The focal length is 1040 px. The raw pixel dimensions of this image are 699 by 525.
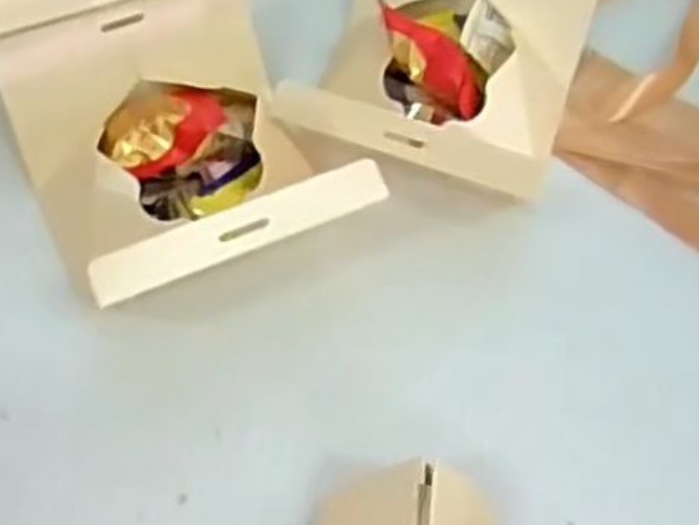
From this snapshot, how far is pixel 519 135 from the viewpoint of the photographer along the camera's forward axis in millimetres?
506

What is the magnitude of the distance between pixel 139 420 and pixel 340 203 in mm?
127

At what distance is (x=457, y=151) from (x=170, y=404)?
0.168m

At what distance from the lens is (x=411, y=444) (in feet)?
1.469

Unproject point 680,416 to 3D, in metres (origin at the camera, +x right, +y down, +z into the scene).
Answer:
(0.147, 0.068, 0.463)

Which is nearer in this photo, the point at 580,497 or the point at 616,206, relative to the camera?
the point at 580,497

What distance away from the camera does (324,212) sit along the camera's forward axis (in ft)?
1.421

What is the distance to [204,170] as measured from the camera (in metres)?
0.485

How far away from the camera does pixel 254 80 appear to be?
0.524 m

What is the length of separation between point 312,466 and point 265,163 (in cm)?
13.6

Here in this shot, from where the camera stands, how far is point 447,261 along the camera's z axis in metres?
0.493

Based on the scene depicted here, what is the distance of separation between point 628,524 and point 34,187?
0.313 meters

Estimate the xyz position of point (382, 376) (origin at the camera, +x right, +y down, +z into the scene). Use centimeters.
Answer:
(1.5, 5.0, 46.4)

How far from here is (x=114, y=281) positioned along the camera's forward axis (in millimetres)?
407

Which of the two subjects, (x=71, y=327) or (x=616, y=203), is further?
(x=616, y=203)

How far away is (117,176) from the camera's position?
1.476 feet

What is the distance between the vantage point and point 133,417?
0.451 m

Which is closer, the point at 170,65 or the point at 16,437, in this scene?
the point at 16,437

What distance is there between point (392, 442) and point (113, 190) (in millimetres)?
162

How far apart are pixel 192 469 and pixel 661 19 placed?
0.375m

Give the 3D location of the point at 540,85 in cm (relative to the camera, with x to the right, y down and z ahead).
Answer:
(10.2, -9.5, 55.3)
